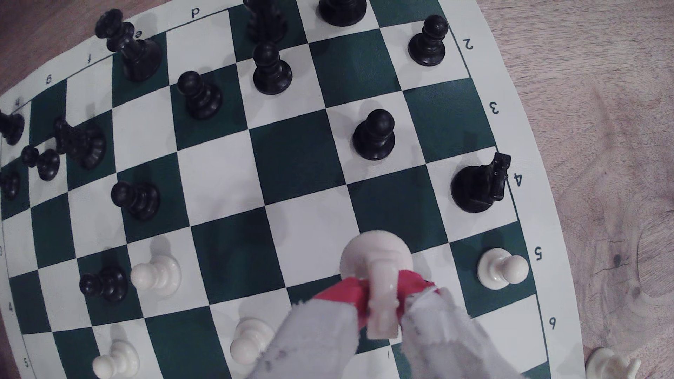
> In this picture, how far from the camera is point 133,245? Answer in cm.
Point 133,245 appears at a camera distance of 18.3 cm.
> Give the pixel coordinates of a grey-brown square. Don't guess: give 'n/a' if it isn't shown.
n/a
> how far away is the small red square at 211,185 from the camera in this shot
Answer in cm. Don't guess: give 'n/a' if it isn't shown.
n/a
